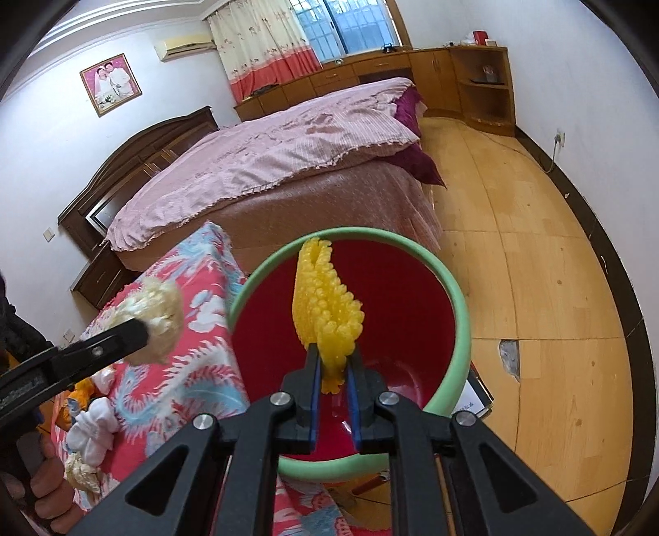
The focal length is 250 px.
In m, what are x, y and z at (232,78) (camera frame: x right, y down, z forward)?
(-1.303, -2.773, 2.335)

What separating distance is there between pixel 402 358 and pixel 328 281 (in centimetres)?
31.3

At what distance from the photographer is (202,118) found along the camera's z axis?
2.144 m

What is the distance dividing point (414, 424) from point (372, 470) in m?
0.089

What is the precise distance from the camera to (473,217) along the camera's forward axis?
96.5cm

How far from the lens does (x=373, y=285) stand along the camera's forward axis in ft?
0.983

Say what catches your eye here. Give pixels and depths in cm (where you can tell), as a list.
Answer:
- cream-and-red curtain (263, 49)
- barred window (350, 24)
- red bucket (448, 288): 18.8 cm
- bed (288, 164): 64.1 cm
- yellow foam net (325, 300)
- air conditioner (185, 43)

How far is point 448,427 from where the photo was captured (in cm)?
6.7

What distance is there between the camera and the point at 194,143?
207.3 centimetres

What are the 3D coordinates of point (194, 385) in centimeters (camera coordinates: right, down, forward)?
(-11.4, 8.2, 17.8)

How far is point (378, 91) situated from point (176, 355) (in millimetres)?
1461

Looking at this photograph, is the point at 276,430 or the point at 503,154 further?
the point at 503,154

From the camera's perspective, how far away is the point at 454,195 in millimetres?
1103

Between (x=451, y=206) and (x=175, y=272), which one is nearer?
(x=175, y=272)

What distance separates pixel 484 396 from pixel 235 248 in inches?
32.25

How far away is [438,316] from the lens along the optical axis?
23.8 centimetres

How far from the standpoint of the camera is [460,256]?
858mm
